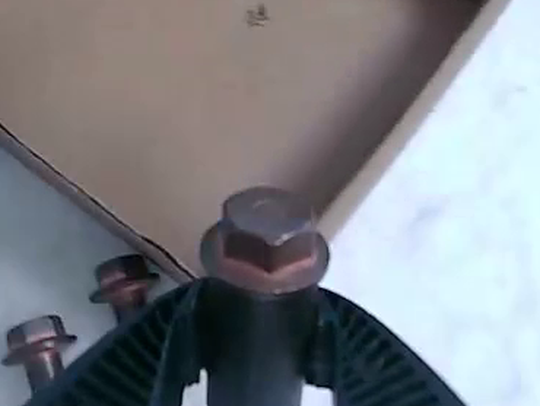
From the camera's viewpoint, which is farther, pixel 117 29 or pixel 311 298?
pixel 117 29

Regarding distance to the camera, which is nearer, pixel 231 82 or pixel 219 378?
pixel 219 378

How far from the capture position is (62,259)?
0.204 m

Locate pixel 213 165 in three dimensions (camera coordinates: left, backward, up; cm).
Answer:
(1.9, -21.7, 1.2)

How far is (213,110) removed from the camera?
22.4cm

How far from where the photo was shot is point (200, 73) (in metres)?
0.228

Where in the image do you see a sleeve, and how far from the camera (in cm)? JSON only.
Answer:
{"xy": [253, 355], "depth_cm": 11.4}

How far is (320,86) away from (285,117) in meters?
0.018

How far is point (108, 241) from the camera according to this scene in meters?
0.206

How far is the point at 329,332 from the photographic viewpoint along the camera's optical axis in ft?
0.375

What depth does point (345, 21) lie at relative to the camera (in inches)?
9.45

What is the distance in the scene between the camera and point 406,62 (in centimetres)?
23.6

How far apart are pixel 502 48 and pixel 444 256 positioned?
0.086 m

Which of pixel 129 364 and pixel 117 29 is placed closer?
pixel 129 364

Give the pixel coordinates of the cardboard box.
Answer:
(440, 63)

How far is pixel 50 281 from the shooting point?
201 mm

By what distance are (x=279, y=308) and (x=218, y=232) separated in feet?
0.053

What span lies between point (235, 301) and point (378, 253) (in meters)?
0.112

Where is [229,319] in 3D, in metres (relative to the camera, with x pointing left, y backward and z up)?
(0.007, -0.111, -0.020)

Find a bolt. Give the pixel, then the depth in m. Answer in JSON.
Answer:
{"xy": [261, 240], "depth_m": 0.102}
